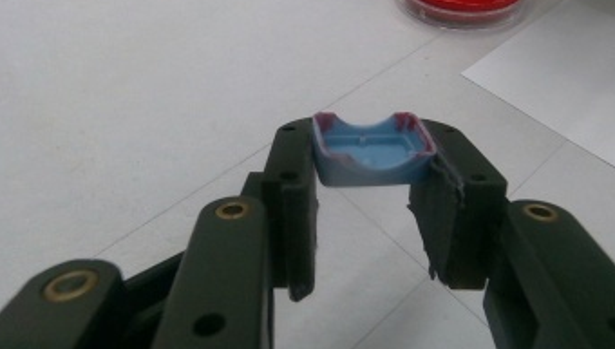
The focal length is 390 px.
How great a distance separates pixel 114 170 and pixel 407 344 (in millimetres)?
146

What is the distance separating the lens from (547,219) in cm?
7.1

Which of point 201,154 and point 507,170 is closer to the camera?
point 507,170

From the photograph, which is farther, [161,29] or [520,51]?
[161,29]

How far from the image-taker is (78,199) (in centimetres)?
17.7

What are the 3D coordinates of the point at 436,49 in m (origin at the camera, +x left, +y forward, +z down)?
(-0.072, 0.217, -0.070)

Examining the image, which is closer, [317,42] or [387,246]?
[387,246]

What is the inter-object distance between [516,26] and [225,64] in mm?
170

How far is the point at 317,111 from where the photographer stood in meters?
0.197

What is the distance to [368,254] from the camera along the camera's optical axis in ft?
0.486

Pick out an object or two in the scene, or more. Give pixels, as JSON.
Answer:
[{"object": "shallow light-blue plastic cap", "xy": [371, 150]}]

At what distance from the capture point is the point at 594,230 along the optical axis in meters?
0.144

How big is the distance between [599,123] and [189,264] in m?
0.195

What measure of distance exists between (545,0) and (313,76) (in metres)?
0.156

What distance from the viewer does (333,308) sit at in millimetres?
137

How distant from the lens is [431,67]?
0.684ft

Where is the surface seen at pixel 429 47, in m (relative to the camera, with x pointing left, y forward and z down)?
(-0.069, 0.218, -0.071)

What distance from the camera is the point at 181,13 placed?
10.20 inches
